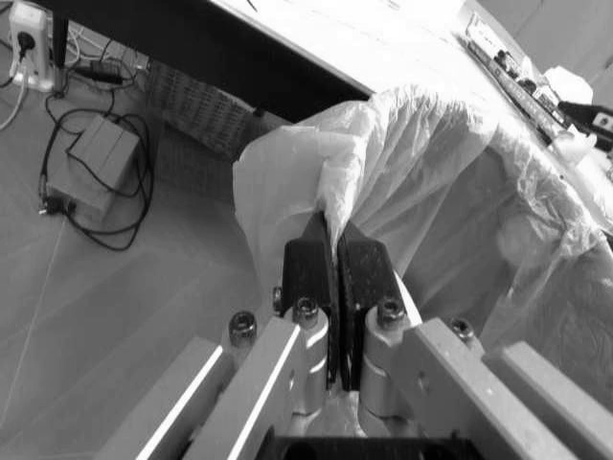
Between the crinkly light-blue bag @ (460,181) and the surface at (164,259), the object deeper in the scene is the surface at (164,259).
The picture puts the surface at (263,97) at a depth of 20 cm.
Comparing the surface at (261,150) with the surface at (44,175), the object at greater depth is the surface at (44,175).
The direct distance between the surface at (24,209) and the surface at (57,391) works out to 36 cm.
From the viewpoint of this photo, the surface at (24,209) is 77 cm away.
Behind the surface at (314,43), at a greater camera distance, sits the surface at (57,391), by 46 cm.
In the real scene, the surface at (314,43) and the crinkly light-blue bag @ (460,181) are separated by 12 cm, point to point.
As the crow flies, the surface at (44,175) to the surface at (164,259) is 35 cm.
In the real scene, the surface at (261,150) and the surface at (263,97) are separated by 6 cm, point to point.
